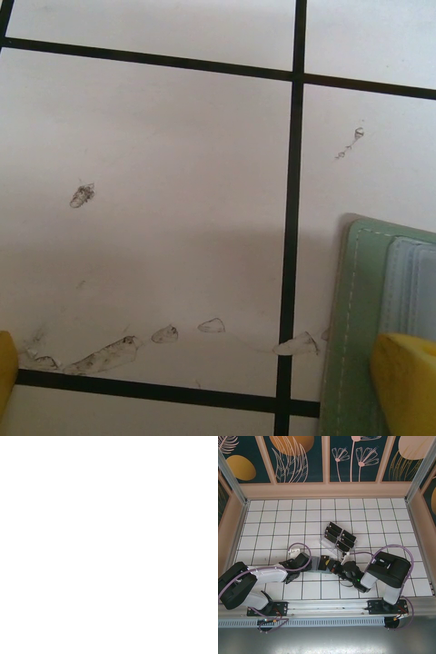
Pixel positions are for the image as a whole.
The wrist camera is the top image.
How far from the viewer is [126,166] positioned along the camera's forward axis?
0.11 meters

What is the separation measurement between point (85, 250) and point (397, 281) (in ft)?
0.30

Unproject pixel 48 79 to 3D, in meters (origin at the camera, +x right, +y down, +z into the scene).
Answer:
(-0.054, -0.044, 0.110)

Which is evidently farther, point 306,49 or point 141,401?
point 306,49

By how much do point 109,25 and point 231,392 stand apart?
12.0 centimetres

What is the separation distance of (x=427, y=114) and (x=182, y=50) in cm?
8.3

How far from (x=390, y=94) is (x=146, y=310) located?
0.342 feet

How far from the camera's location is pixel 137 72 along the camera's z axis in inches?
4.50

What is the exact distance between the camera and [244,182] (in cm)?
11.0

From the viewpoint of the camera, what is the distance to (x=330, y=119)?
0.389ft

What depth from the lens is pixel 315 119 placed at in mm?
118

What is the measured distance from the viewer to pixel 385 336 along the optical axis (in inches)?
3.61

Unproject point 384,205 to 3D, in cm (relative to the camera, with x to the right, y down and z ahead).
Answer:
(5.1, -0.4, 11.4)

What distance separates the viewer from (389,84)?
4.89 inches

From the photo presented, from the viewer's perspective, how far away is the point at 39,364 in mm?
91

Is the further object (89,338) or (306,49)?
(306,49)
